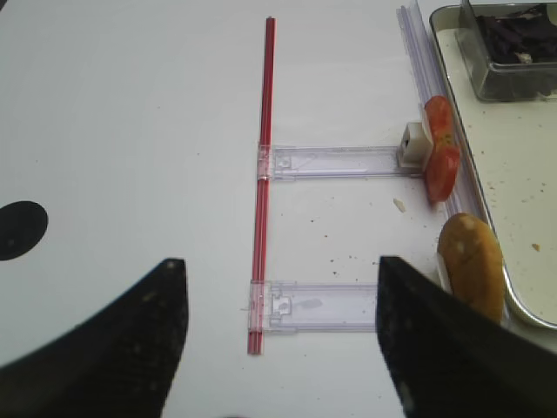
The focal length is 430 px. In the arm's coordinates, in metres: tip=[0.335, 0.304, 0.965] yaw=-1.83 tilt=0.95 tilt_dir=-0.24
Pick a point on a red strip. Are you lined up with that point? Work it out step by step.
Red strip: pixel (261, 174)
Spot straight below the gripper: (285, 396)
Offset right in the picture ≈ -0.020 m
Offset up in the picture ≈ 0.188 m
Picture right, in the arm's axes = (cos(yaw), sin(yaw)) = (cos(-1.83), sin(-1.83)) = (-0.256, -0.967)
Picture up, in the arm's axes = (-sin(yaw), cos(yaw)) = (0.967, -0.256)
Move = offset right * picture right + offset up * picture up = -0.020 * (-0.256, -0.967) + 0.188 * (0.967, -0.256) = (0.187, -0.029) m
Goal = tip + move = (0.335, 0.304) + (0.187, -0.029) = (0.522, 0.275) m
Distance to move = sqrt(0.187^2 + (-0.029)^2) = 0.189 m
Lined up (within 0.02 m)? 0.189 >= 0.02, so no
